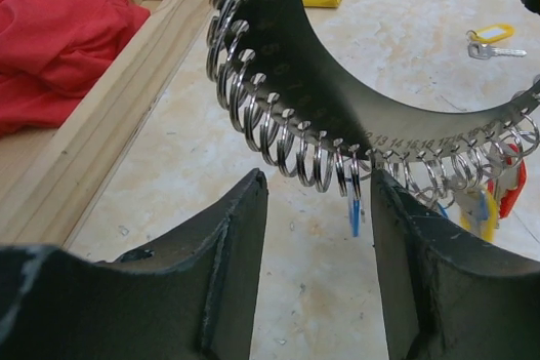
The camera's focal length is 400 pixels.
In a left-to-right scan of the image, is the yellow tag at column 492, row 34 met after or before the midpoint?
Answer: After
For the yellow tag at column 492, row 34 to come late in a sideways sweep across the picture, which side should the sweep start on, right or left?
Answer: Left
